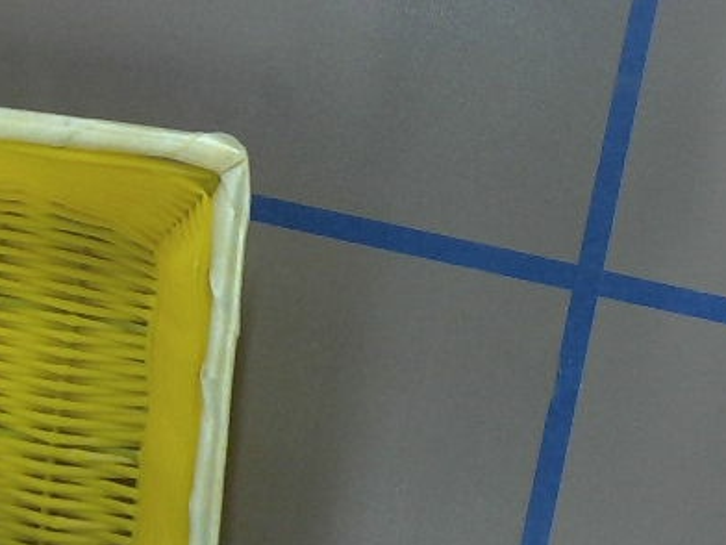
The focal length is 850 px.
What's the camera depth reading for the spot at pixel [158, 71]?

about 328mm

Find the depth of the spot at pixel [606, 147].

about 323mm

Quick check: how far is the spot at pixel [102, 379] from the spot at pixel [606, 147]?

about 205mm

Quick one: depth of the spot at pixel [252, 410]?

about 325mm

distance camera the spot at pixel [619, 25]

about 323mm

